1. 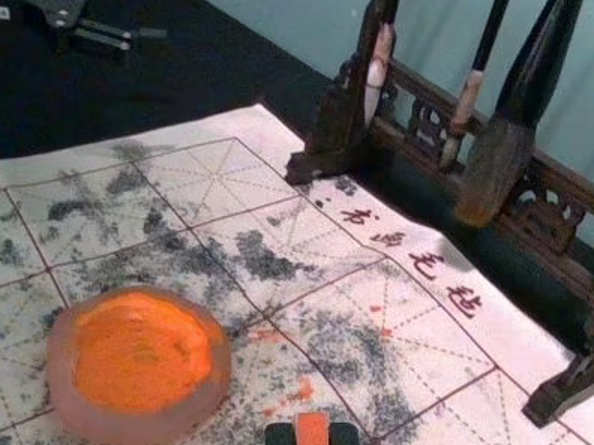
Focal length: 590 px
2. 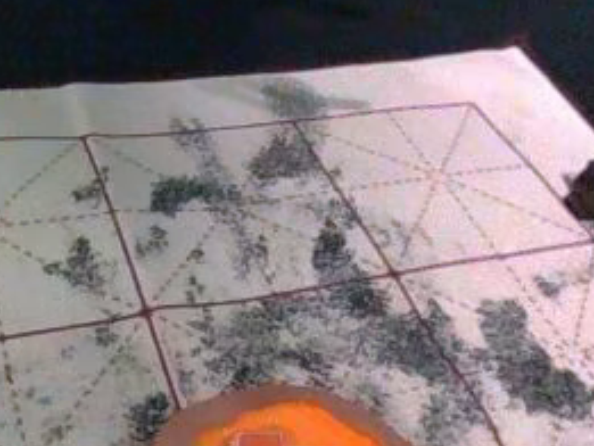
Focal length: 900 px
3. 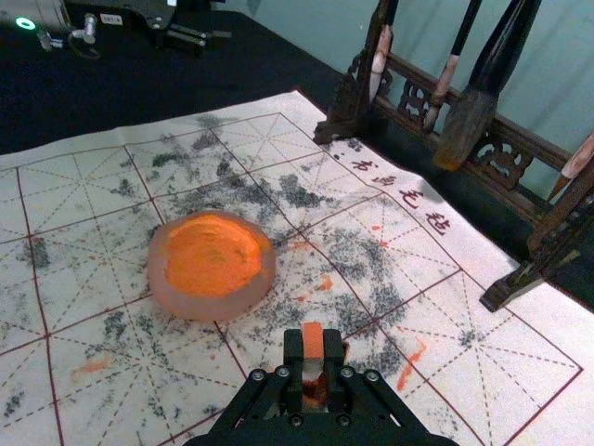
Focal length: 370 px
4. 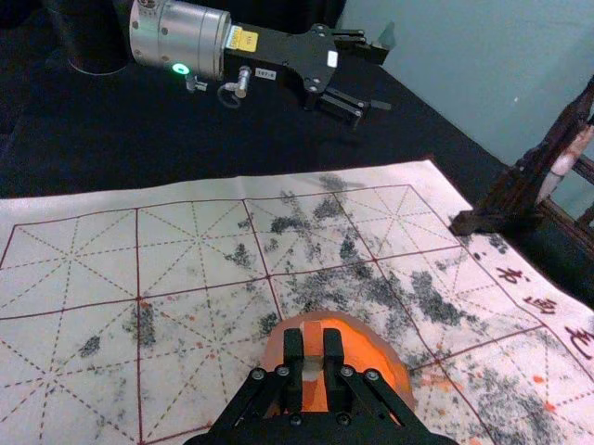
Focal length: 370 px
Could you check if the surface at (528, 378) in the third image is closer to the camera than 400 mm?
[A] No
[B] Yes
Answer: B
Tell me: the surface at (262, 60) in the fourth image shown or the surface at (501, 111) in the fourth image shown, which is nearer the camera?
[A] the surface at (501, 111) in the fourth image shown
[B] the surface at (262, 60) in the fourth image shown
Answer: B
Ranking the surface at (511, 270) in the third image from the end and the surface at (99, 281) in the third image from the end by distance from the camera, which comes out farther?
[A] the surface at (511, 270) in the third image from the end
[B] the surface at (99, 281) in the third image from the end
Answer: A
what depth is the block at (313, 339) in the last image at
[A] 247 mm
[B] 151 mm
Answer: B
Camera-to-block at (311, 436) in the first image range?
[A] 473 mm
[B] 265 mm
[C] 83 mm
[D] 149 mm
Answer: D
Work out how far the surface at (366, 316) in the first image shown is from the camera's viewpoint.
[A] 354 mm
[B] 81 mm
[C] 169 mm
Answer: A
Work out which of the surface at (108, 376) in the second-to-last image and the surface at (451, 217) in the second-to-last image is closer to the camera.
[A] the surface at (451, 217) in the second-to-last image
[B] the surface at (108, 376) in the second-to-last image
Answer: B
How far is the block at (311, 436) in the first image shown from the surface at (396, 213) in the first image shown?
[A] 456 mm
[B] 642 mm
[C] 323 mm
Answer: C
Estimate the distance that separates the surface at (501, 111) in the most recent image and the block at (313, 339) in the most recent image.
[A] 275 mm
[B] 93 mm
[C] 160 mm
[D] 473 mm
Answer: D
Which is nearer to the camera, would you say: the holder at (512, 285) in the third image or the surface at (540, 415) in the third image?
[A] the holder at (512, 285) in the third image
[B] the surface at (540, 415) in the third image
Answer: B
